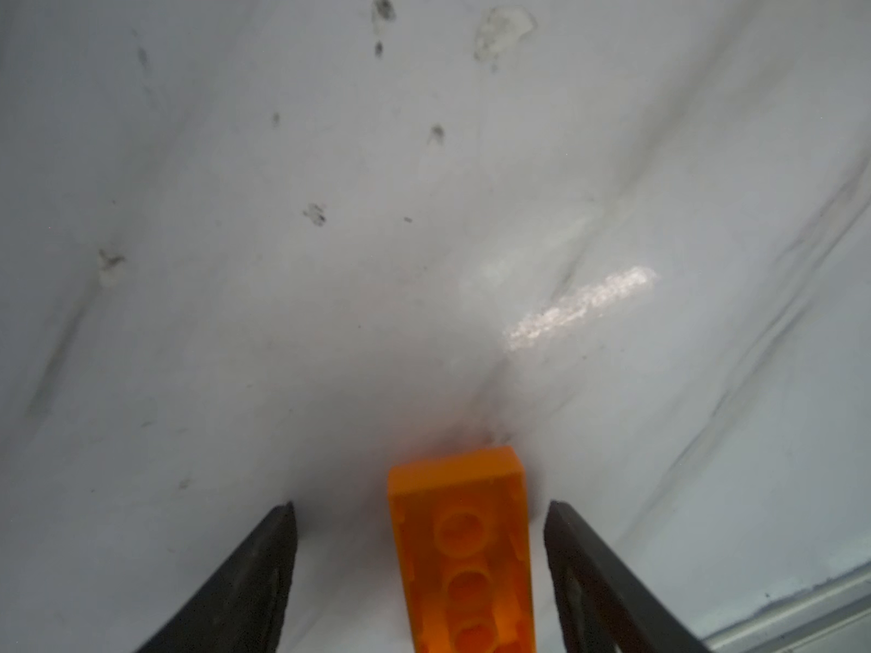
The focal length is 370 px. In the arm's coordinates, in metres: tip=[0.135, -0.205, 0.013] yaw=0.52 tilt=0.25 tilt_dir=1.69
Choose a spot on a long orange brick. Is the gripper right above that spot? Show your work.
Long orange brick: pixel (462, 553)
Going straight down, the gripper lands at: (423, 525)
Error right in the picture ≈ 0.008 m
Error up in the picture ≈ 0.004 m
Picture right, in the arm's axes = (cos(yaw), sin(yaw)) = (cos(0.52), sin(0.52)) = (0.868, 0.497)
Picture up, in the arm's axes = (-sin(yaw), cos(yaw)) = (-0.497, 0.868)
Move = error right * picture right + error up * picture up = 0.008 * (0.868, 0.497) + 0.004 * (-0.497, 0.868) = (0.005, 0.007) m
Goal = tip + move = (0.135, -0.205) + (0.005, 0.007) = (0.140, -0.198) m
Distance to move = sqrt(0.005^2 + 0.007^2) = 0.009 m
Lined up (within 0.02 m)? 0.009 < 0.02, so yes
